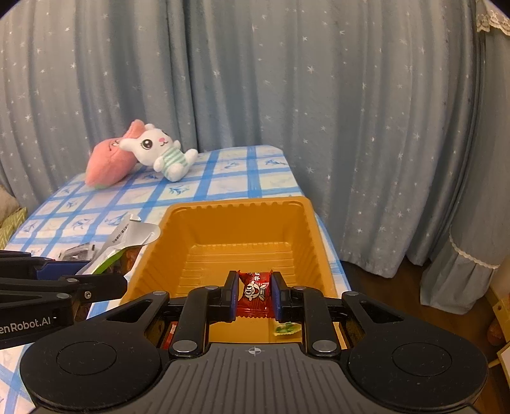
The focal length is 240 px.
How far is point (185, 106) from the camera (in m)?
0.689
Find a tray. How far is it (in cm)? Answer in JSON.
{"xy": [236, 223], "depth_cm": 35.2}
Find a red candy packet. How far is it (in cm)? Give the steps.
Position in the image: (255, 291)
Edge pixels: (255, 272), (255, 318)
Span in pixels = 318 - 272 = 46 px
Actual span ≈ 2.6 cm
Distance from the camera = focal length × actual span / span in pixels = 240 × 2.6 / 46 = 13.6 cm
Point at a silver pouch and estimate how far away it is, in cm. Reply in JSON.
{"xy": [127, 237], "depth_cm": 16.0}
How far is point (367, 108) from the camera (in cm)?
76.5
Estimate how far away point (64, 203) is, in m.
0.542
